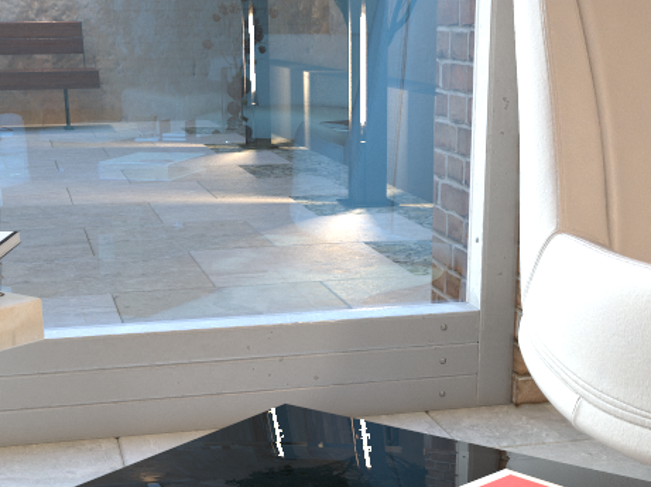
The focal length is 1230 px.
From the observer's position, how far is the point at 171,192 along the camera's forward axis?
2.64 metres

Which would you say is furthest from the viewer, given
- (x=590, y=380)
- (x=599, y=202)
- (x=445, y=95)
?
(x=445, y=95)

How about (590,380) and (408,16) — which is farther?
(408,16)

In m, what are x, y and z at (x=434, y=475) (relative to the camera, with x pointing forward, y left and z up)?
(1.42, -0.13, -0.27)

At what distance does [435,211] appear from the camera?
2782 millimetres

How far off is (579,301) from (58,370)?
1.19 m

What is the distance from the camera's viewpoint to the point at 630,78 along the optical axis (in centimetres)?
225

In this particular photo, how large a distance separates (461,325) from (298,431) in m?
1.24

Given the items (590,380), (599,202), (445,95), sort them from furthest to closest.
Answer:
(445,95) → (599,202) → (590,380)

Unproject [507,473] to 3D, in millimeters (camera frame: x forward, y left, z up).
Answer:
(1264, -190, -237)

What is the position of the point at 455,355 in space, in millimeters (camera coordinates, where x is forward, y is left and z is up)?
(2784, -294, -250)

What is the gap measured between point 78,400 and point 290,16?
0.90 m

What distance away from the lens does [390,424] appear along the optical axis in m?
2.70

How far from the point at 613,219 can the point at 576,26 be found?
1.10 feet

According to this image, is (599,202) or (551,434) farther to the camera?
(551,434)

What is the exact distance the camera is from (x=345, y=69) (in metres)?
2.68

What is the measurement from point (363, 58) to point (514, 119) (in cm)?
35

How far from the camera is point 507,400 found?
2.83 metres

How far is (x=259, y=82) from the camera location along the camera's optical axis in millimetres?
2645

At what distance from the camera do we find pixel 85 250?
2.61m

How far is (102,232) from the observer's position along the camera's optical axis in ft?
8.59

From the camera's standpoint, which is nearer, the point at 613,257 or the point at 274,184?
the point at 613,257

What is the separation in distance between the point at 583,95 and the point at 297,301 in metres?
0.83
